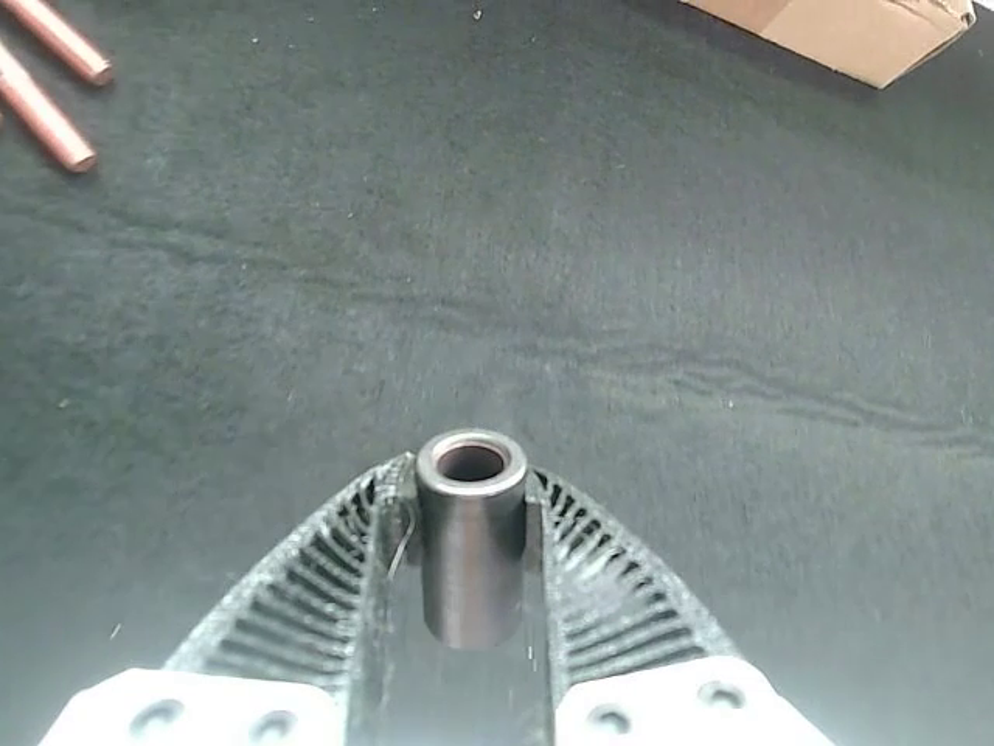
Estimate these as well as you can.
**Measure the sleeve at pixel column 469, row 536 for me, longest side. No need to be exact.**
42 millimeters

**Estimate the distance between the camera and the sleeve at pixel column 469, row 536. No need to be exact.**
120 millimeters

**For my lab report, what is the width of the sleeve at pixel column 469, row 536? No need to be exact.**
19 millimeters

